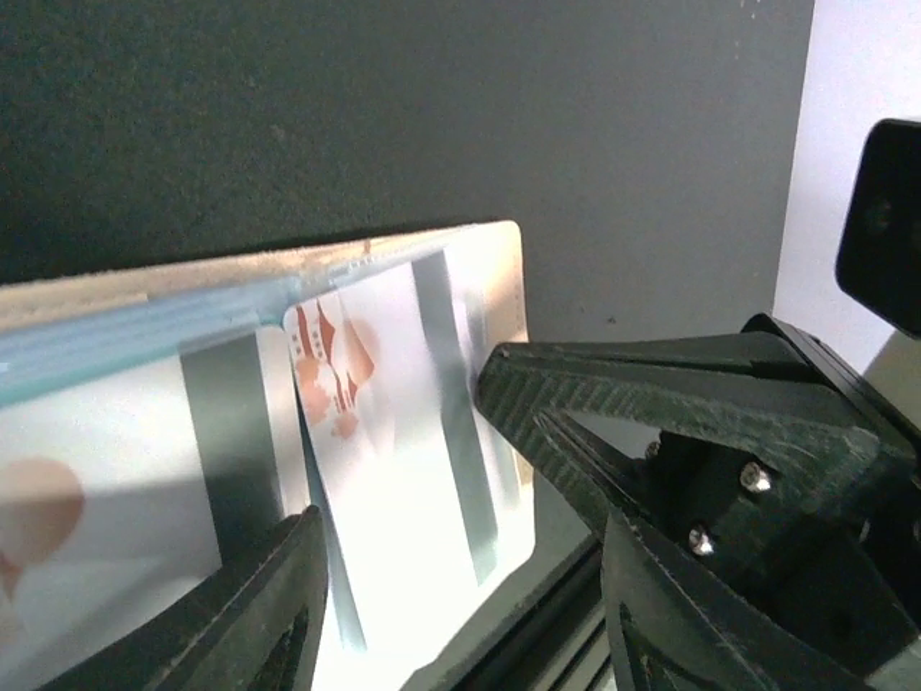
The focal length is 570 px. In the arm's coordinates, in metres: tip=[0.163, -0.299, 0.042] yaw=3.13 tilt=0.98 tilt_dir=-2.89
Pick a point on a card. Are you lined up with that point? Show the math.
Card: at (390, 477)
Going straight down, the gripper lands at: (355, 500)
Error right in the picture ≈ 0.010 m
Error up in the picture ≈ 0.001 m
Picture right, in the arm's axes = (cos(yaw), sin(yaw)) = (cos(3.13), sin(3.13)) = (-1.000, 0.012)
Picture up, in the arm's axes = (-sin(yaw), cos(yaw)) = (-0.012, -1.000)
Move = error right × picture right + error up × picture up = 0.010 × (-1.000, 0.012) + 0.001 × (-0.012, -1.000) = (-0.010, -0.001) m
Goal = tip + move = (0.163, -0.299) + (-0.010, -0.001) = (0.153, -0.300) m
Length of the move = √((-0.010)² + (-0.001)²) = 0.010 m
Lined up (within 0.02 m)? 0.010 < 0.02, so yes
